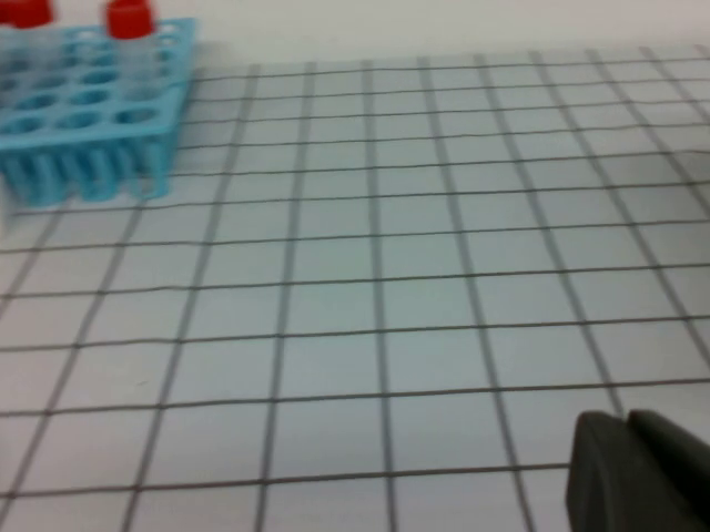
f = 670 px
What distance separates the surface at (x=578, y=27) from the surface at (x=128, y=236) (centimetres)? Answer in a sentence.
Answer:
The real-world distance between the surface at (x=578, y=27) and the surface at (x=128, y=236) is approximately 41.6 centimeters.
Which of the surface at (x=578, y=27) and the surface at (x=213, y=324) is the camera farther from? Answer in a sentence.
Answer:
Of the surface at (x=578, y=27) and the surface at (x=213, y=324), the one farther from the camera is the surface at (x=578, y=27).
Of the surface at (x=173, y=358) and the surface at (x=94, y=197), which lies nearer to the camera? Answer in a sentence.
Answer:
In the depth comparison of the surface at (x=173, y=358) and the surface at (x=94, y=197), the closer one is the surface at (x=173, y=358).
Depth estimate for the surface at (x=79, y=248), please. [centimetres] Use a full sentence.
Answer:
The distance from the camera to the surface at (x=79, y=248) comes out to 38.2 centimeters.
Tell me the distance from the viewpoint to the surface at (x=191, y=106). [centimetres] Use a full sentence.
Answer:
The distance from the camera to the surface at (x=191, y=106) comes out to 51.8 centimeters.
